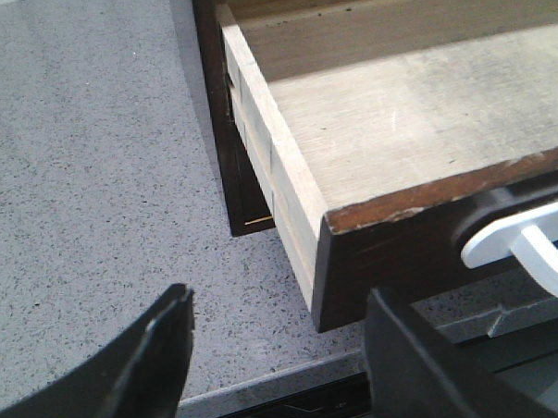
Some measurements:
the camera and the pulled-out dark-brown wooden drawer at 382,123 more than 36 centimetres apart? Answer yes or no. Answer: no
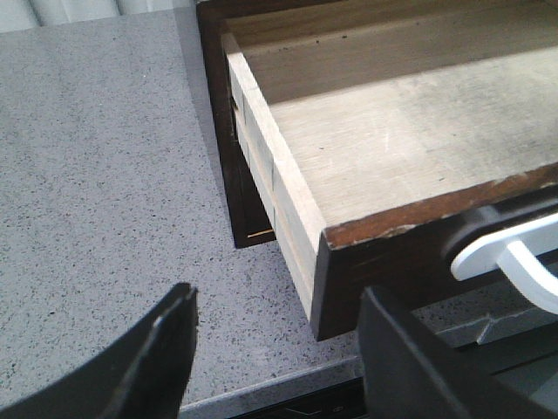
the camera and the spot at pixel 351,67 more than 64 centimetres apart? Answer yes or no. Answer: no
